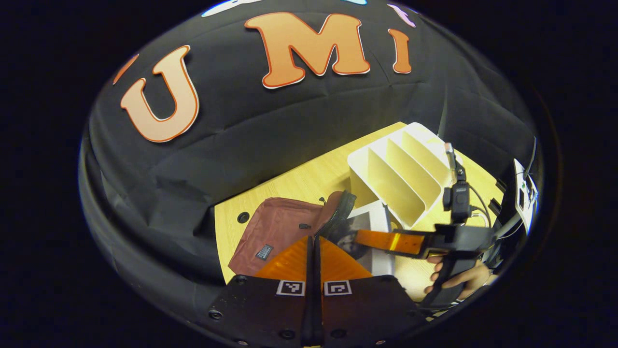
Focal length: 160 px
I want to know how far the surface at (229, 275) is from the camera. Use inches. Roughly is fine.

14 inches

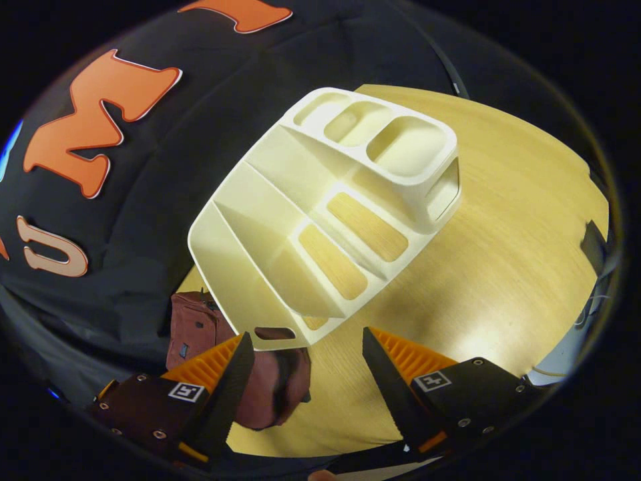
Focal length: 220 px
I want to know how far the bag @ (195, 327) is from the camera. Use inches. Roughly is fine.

14 inches

